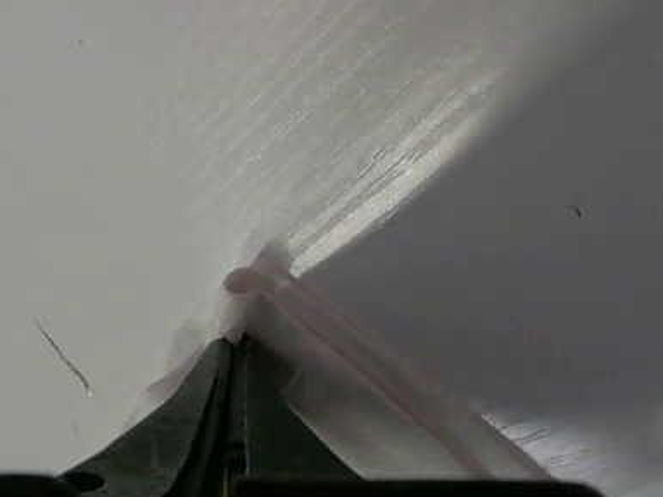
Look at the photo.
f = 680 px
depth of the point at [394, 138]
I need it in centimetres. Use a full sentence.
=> The estimated depth of the point at [394, 138] from the camera is 11.4 centimetres.
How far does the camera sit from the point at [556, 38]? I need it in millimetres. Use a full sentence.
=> The point at [556, 38] sits 98 millimetres from the camera.
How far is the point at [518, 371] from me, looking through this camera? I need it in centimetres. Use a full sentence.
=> From where the picture was taken, the point at [518, 371] is about 11.9 centimetres away.
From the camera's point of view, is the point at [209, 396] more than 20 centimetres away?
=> no
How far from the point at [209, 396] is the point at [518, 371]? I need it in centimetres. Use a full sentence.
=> The straight-line distance between the point at [518, 371] and the point at [209, 396] is 5.3 centimetres.
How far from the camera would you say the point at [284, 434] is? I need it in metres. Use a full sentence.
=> The depth of the point at [284, 434] is 0.091 metres.
